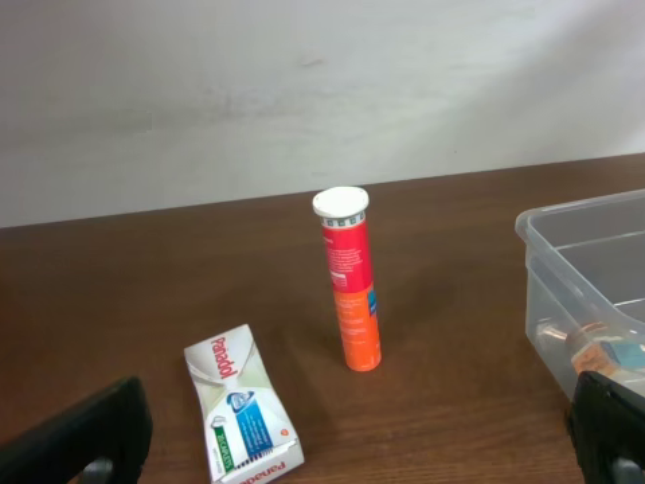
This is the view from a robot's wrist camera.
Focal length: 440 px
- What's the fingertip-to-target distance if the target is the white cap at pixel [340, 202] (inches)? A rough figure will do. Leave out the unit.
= 7
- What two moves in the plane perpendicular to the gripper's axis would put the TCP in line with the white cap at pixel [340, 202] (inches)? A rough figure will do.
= 1 to the left, 1 down
